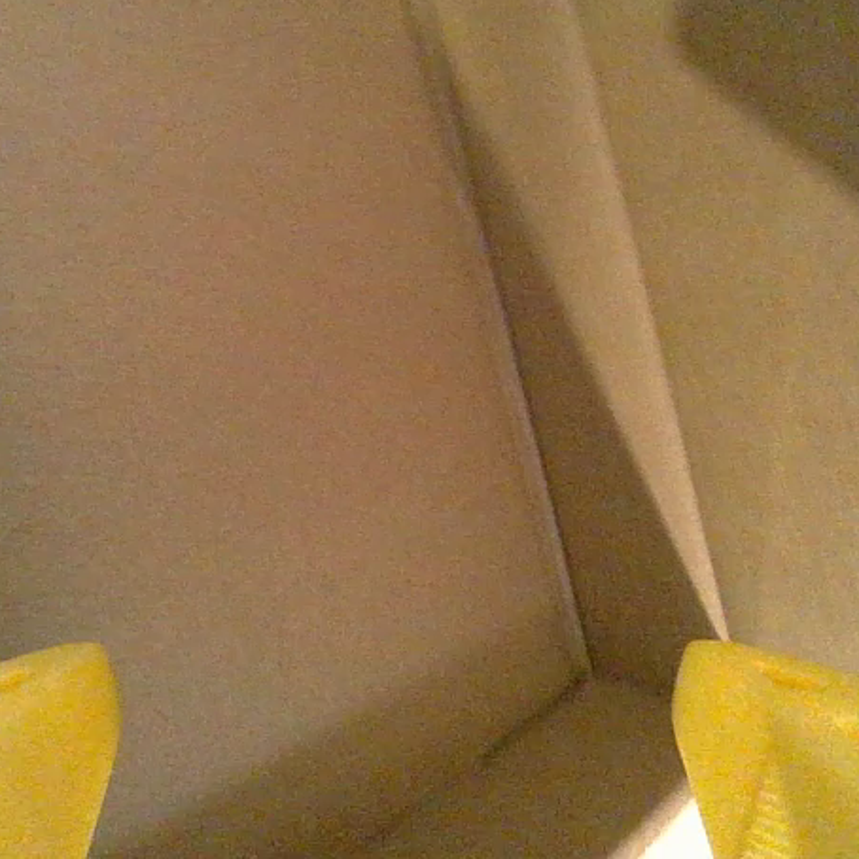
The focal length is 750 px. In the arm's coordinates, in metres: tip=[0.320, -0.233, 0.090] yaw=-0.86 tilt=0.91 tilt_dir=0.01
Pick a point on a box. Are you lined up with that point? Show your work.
Box: at (212, 369)
Going straight down, the gripper lands at: (163, 636)
Gap right in the image ≈ 0.007 m
Gap up in the image ≈ 0.056 m
Image right, in the arm's axes = (cos(yaw), sin(yaw)) = (cos(-0.86), sin(-0.86)) = (0.652, -0.758)
Image up, in the arm's axes = (-sin(yaw), cos(yaw)) = (0.758, 0.652)
Move = gap right × image right + gap up × image up = 0.007 × (0.652, -0.758) + 0.056 × (0.758, 0.652) = (0.047, 0.031) m
Goal = tip + move = (0.320, -0.233) + (0.047, 0.031) = (0.367, -0.202) m
Distance to move = √(0.047² + 0.031²) = 0.056 m
Lined up (within 0.02 m)? 0.056 ≥ 0.02, so no
